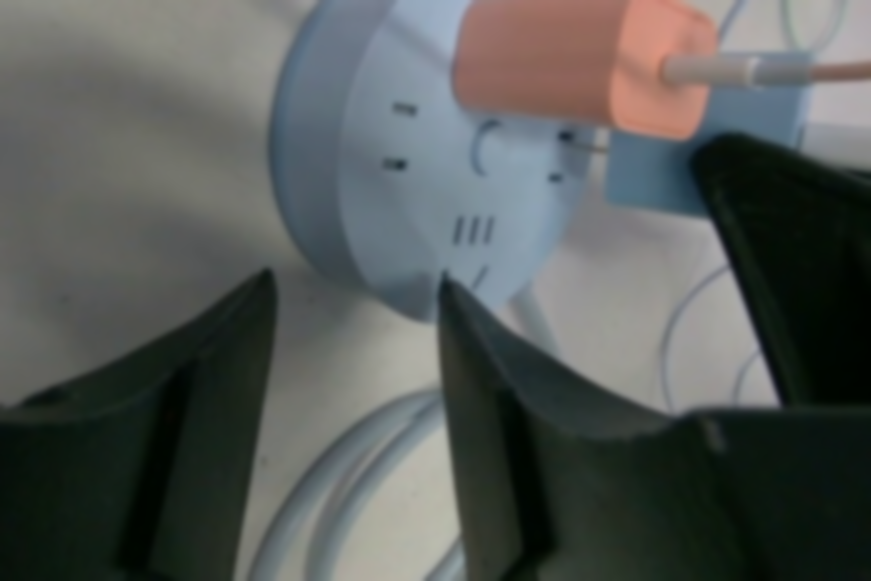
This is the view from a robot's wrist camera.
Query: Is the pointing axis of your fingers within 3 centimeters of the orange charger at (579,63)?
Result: No
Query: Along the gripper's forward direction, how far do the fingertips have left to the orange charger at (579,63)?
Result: Around 2.0 centimeters forward.
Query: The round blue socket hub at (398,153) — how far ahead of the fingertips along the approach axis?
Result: About 2.1 centimeters along the axis.
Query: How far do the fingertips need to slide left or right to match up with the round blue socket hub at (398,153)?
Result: About 1.0 centimeters to the right.
